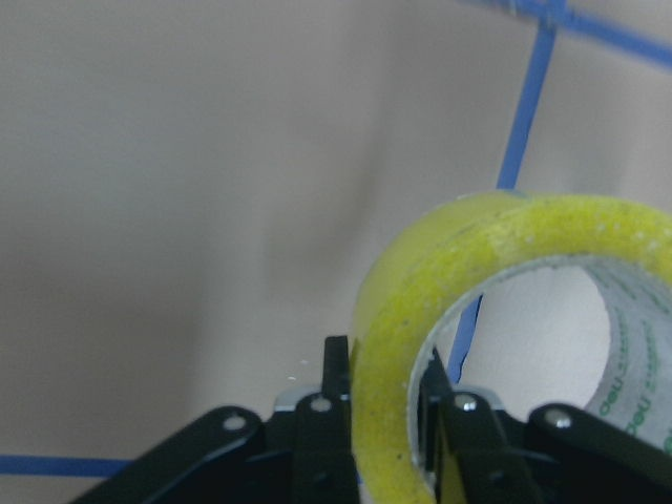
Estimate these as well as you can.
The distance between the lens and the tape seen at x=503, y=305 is 27 cm.
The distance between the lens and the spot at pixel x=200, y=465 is 9 cm.
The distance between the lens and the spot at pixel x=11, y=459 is 24 cm.
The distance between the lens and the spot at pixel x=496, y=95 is 25 cm.
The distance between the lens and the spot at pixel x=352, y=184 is 25 cm.
